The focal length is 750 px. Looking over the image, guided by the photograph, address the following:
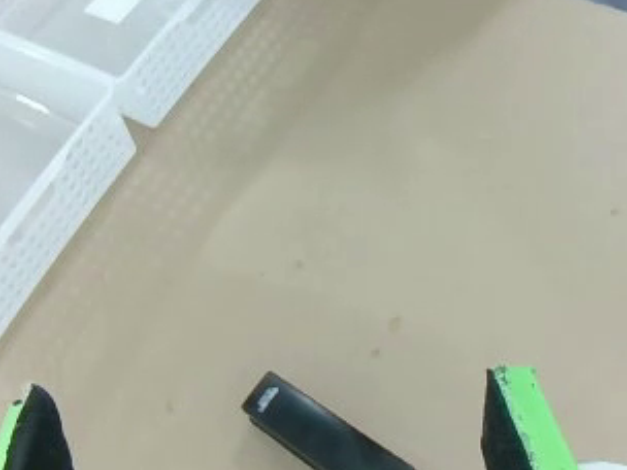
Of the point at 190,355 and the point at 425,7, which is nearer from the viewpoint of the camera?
the point at 190,355

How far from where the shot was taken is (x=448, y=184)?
19.66 inches

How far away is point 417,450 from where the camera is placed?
421 millimetres

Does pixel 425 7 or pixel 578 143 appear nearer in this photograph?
pixel 578 143

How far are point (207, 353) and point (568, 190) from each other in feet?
0.857

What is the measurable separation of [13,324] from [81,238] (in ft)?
0.272

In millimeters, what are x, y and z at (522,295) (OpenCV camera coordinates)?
(130, 38, 452)

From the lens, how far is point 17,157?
0.592 meters

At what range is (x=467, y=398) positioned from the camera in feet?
1.408

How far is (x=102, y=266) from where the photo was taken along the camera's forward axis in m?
0.527

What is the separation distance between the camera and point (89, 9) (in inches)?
26.13

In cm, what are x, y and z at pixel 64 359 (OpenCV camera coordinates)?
(-17.3, 8.7, 49.7)

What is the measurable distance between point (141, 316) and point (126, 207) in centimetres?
9.2

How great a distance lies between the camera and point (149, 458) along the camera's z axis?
451 millimetres

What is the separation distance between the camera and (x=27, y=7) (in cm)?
68.9

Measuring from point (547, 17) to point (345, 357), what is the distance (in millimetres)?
311
